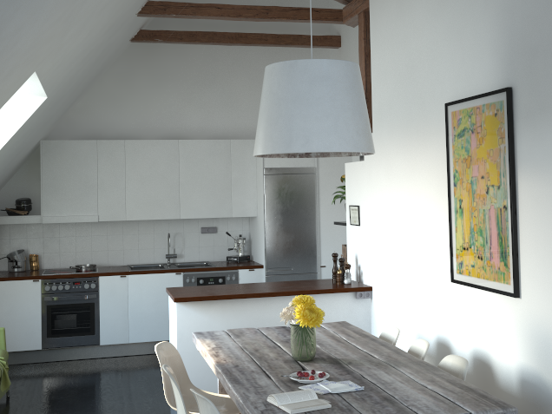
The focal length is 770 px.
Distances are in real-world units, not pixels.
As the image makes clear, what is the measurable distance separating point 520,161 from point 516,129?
0.60ft

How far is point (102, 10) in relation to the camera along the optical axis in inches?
223

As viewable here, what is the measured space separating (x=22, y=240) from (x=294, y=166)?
10.5 ft

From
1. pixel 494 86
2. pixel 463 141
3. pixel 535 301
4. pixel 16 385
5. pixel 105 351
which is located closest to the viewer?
pixel 535 301

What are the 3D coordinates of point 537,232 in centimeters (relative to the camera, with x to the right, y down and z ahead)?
(140, 13, 408)

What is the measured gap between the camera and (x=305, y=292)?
646 cm

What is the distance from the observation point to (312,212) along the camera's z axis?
8.86 m

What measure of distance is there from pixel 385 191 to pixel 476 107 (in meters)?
1.71

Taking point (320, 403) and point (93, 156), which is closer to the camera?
point (320, 403)

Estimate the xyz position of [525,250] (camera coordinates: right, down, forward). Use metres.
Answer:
(1.37, 0.24, 4.21)

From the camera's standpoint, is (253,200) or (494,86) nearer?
(494,86)

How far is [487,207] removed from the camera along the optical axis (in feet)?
14.9

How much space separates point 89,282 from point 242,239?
74.8 inches

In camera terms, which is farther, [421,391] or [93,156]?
[93,156]

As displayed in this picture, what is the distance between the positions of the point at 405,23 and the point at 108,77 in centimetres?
447

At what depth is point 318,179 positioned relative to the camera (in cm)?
890

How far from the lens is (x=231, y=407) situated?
16.0ft

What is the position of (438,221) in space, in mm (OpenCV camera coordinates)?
(1120, 101, 5272)

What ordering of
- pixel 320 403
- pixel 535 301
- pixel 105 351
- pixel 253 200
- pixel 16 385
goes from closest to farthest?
pixel 320 403, pixel 535 301, pixel 16 385, pixel 105 351, pixel 253 200

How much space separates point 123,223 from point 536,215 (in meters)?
5.97

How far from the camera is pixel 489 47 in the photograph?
4.50 m

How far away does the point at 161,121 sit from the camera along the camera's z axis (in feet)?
30.2

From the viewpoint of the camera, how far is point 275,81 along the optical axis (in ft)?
13.7
